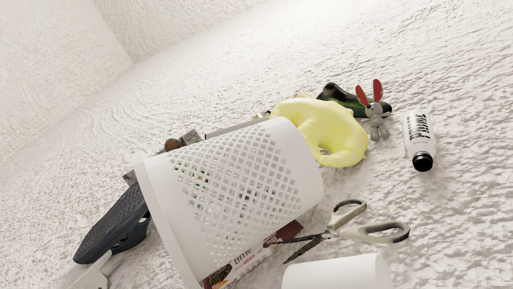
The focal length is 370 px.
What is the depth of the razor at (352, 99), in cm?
68.4
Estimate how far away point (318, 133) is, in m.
0.57
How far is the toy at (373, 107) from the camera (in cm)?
61.8
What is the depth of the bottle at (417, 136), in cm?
51.8
